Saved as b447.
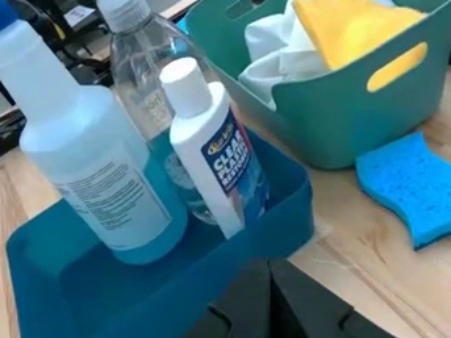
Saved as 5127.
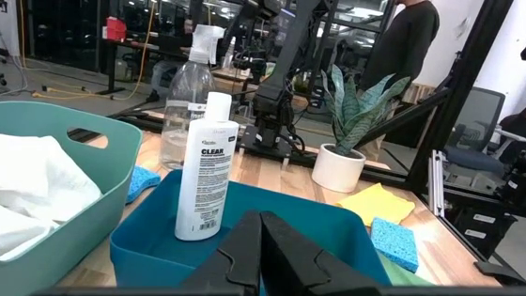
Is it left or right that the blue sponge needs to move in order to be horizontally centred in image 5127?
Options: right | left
left
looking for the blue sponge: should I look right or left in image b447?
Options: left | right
right
